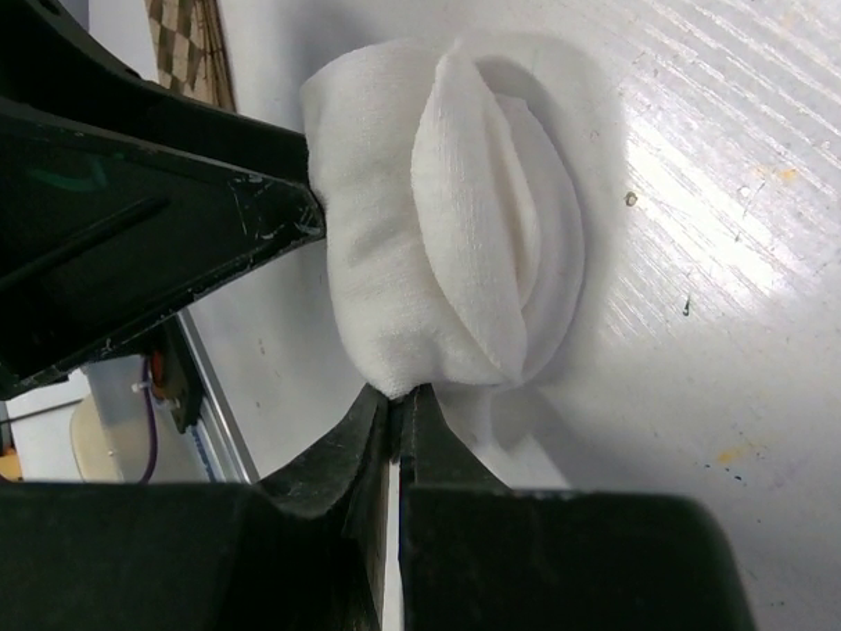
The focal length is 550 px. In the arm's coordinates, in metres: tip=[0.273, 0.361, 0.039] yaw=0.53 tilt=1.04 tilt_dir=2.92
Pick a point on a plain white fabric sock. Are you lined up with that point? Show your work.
Plain white fabric sock: pixel (442, 182)
Going straight down, the gripper lands at: (475, 365)
Gap right in the image: about 0.026 m (measured in the arm's xy plane; from this camera angle, the point appears left of the landing spot)
Gap up in the image: about 0.054 m
Image right, in the arm's axes = (cos(yaw), sin(yaw)) = (cos(0.53), sin(0.53)) = (0.863, 0.506)
Image up, in the arm's axes = (-sin(yaw), cos(yaw)) = (-0.506, 0.863)
Move = gap right * image right + gap up * image up = 0.026 * (0.863, 0.506) + 0.054 * (-0.506, 0.863) = (-0.005, 0.060) m
New position = tip + move = (0.273, 0.361) + (-0.005, 0.060) = (0.268, 0.421) m
Distance to move = sqrt((-0.005)^2 + 0.060^2) = 0.060 m
Lined up (within 0.02 m)? 0.060 >= 0.02, so no
